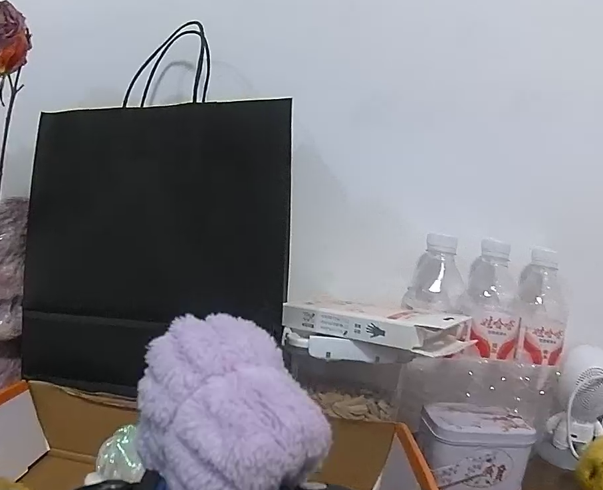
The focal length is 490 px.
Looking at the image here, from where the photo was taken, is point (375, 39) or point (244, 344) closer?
point (244, 344)

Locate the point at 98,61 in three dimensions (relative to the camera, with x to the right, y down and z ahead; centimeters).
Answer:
(-23.0, -23.2, 53.4)

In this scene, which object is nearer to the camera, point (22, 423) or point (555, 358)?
point (22, 423)

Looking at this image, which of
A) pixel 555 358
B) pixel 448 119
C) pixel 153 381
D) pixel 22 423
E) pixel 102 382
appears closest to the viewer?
pixel 153 381

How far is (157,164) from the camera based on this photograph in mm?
423

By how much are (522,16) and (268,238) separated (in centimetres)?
43.7

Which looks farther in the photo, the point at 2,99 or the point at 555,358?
the point at 2,99

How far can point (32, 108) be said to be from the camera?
535mm

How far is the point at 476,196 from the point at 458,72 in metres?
0.144

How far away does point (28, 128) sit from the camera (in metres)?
0.535

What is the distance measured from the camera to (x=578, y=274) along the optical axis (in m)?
0.527

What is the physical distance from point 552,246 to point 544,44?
247mm

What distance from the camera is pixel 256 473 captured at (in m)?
0.089

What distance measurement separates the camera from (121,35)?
0.534 m

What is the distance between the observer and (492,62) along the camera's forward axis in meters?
0.527

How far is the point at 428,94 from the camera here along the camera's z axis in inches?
20.86

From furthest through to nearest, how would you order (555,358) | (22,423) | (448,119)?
(448,119)
(555,358)
(22,423)

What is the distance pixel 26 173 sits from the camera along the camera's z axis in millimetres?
535

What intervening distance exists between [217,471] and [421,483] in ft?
0.759

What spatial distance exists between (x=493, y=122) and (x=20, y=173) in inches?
22.07

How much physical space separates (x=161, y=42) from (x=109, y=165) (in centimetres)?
19.8

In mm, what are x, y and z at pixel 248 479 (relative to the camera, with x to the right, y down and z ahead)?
(-10, 46, 89)

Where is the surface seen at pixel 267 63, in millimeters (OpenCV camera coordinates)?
(-31, -206, 532)
